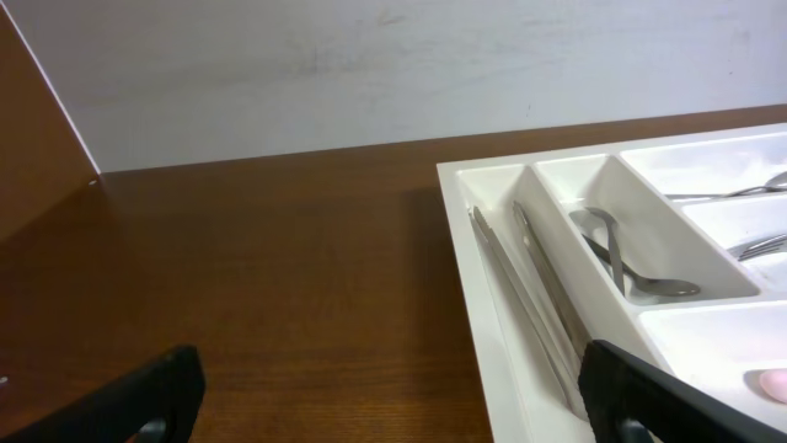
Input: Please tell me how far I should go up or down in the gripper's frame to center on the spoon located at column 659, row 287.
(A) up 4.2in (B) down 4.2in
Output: B
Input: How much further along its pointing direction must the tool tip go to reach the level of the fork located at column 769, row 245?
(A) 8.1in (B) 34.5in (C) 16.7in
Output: A
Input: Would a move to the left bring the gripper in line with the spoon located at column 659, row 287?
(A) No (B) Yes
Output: A
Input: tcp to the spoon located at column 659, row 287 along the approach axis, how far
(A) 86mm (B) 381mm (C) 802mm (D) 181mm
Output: D
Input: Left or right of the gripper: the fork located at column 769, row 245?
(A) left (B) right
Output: B
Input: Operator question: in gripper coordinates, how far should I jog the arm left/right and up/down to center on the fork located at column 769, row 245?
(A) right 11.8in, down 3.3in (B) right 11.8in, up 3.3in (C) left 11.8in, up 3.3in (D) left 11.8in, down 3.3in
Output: A
